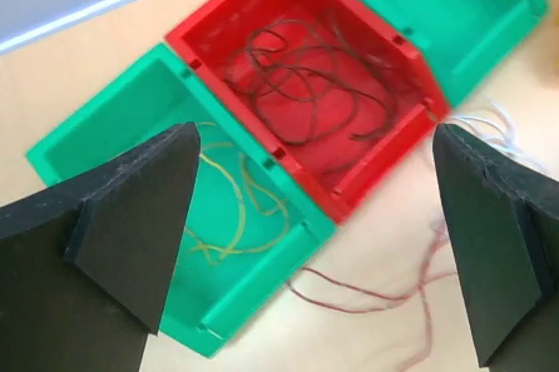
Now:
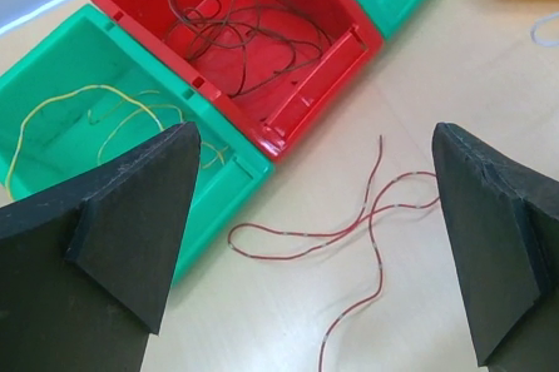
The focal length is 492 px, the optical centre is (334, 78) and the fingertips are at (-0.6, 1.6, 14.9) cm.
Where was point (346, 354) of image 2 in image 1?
out of view
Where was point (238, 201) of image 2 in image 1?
[304, 261]
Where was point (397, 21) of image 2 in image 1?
[467, 93]
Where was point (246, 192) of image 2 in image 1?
[311, 254]
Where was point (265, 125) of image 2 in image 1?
[335, 193]
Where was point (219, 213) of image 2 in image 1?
[286, 272]
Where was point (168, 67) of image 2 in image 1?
[248, 130]
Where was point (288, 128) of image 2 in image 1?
[356, 195]
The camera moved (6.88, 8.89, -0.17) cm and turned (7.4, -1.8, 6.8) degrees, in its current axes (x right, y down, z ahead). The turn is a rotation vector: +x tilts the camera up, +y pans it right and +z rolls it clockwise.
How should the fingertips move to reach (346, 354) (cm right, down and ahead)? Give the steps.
Match in image 1: out of view, so can't triangulate
Depth ≈ 29.7 cm
Right of the camera = (x − centre x) × depth ÷ focal length = (346 − 334) × 29.7 ÷ 492 = 0.7 cm
Down from the camera = (y − centre y) × depth ÷ focal length = (354 − 78) × 29.7 ÷ 492 = 16.7 cm
Offset = (right, down, depth) − fingertips = (0.7, 16.7, 29.7) − (-0.6, 1.6, 14.9) = (1.3, 15.1, 14.8) cm
Between the fingers? no
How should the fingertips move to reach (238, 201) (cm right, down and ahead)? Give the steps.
Match in image 1: (304, 261)
Lens distortion: small
Corrected for the turn = (304, 261) rotated by (-7.4, 1.8, -6.8) degrees = (345, 339)
Shift in y = 339 − 201 = 138 px
Pixels from centre = 339 − 78 = 261 px
Depth = (focal length × move down − pixels from centre × move ahead) ÷ shift = (492 × 8.89 − 261 × (-0.17)) ÷ 138 = (4373.88 − (-44.37)) ÷ 138 = 4418.25 ÷ 138 = 32.0 cm
Right of the camera = (x − centre x) × depth ÷ focal length = (238 − 334) × 32.0 ÷ 492 = -6.2 cm
Down from the camera = (y − centre y) × depth ÷ focal length = (201 − 78) × 32.0 ÷ 492 = 8.0 cm
Offset = (right, down, depth) − fingertips = (-6.2, 8.0, 32.0) − (-0.6, 1.6, 14.9) = (-5.6, 6.4, 17.1) cm
Between the fingers? no
